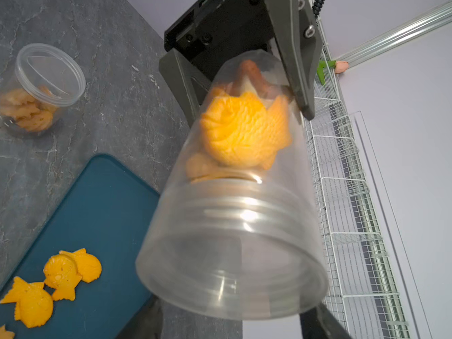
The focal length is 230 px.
the blue tray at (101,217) lateral offset relative to the gripper: 22 centimeters left
TCP to the blue tray along tool axis: 26 centimeters
